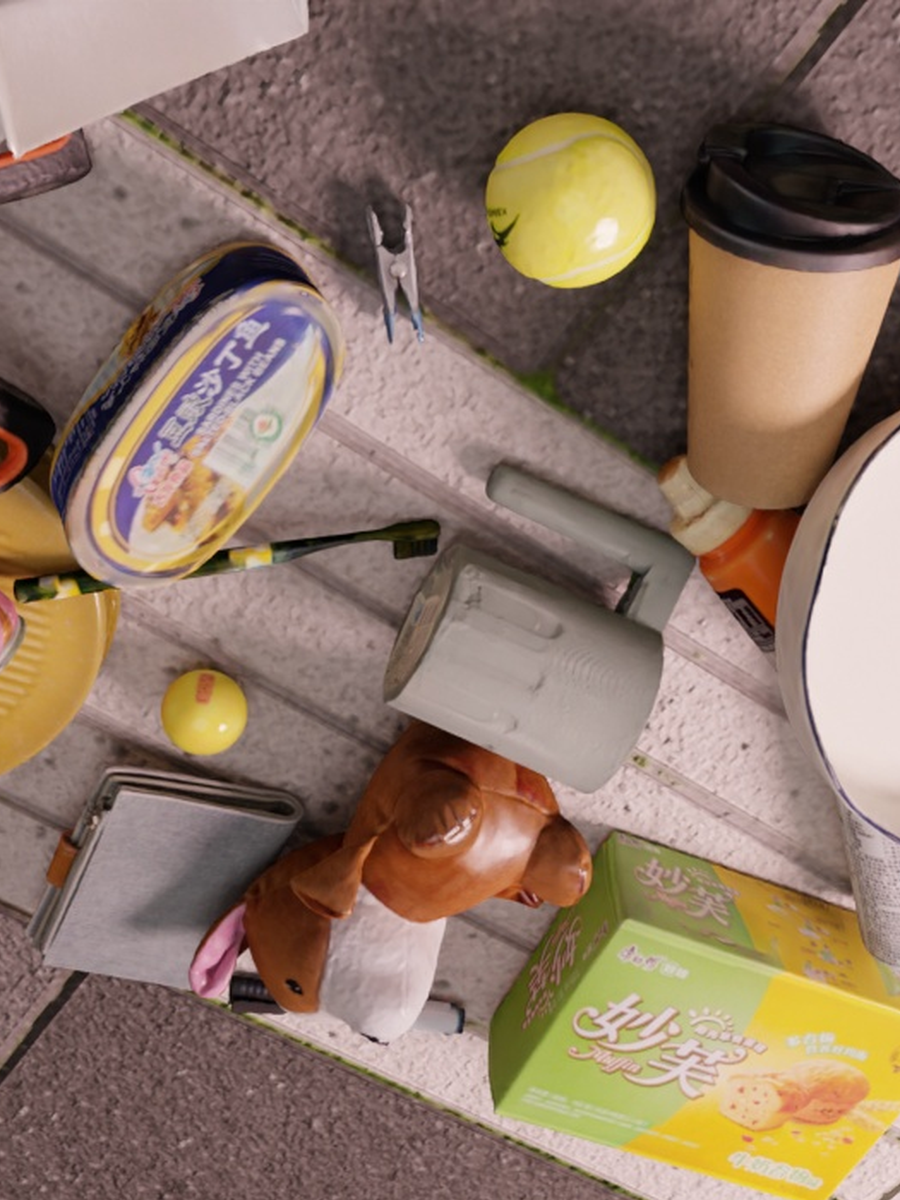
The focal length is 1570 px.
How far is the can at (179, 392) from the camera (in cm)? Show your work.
Opposite edges: (297, 263), (82, 569)
Actual size ≈ 15.1 cm
Size in pixels = √((297 - 82)² + (569 - 263)²) = 374 px
Depth = focal length · actual size / size in pixels = 1570 · 15.1 / 374 = 63.4 cm
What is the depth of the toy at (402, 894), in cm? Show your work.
Opposite edges: (532, 769), (292, 1014)
Actual size ≈ 16.7 cm
Size in pixels = √((532 - 292)² + (1014 - 769)²) = 343 px
Depth = focal length · actual size / size in pixels = 1570 · 16.7 / 343 = 76.4 cm
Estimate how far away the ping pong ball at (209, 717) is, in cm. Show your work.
Opposite edges: (159, 712), (248, 712)
Actual size ≈ 4.2 cm
Size in pixels = 248 - 159 = 89 px
Depth = focal length · actual size / size in pixels = 1570 · 4.2 / 89 = 74.1 cm
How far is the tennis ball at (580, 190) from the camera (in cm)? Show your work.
Opposite edges: (570, 112), (570, 289)
Actual size ≈ 6.8 cm
Size in pixels = 289 - 112 = 177 px
Depth = focal length · actual size / size in pixels = 1570 · 6.8 / 177 = 60.3 cm
